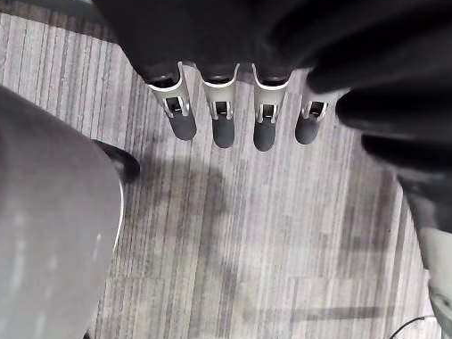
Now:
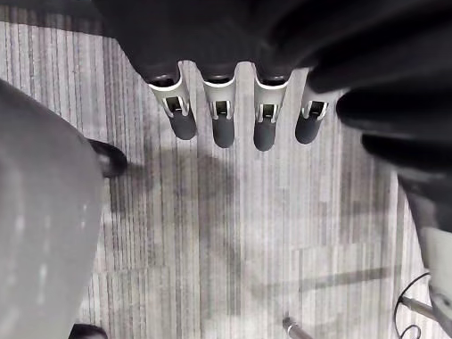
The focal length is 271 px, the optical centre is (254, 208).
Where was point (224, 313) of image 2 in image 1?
[212, 334]
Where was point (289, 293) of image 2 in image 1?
[280, 322]
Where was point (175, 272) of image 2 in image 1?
[169, 286]
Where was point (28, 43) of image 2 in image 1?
[63, 46]
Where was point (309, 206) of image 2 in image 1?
[311, 236]
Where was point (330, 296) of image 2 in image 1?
[321, 330]
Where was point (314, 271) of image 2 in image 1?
[307, 302]
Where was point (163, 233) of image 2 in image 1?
[164, 244]
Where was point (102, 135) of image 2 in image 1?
[120, 142]
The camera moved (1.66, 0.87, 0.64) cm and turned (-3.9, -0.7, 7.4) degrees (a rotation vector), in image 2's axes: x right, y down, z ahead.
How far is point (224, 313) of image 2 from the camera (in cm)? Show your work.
In image 1: (212, 334)
Lens distortion: small
Without the rotation = (212, 334) rotated by (3.9, 0.7, -7.4) degrees = (231, 316)
Parallax in x = 231 - 224 = 7 px, too small to triangulate
Depth by eye ≈ 61.8 cm
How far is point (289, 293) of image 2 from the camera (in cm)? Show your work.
In image 1: (280, 322)
Lens distortion: small
Without the rotation = (280, 322) rotated by (3.9, 0.7, -7.4) degrees = (296, 297)
Parallax in x = 296 - 289 = 7 px, too small to triangulate
Depth by eye ≈ 66.8 cm
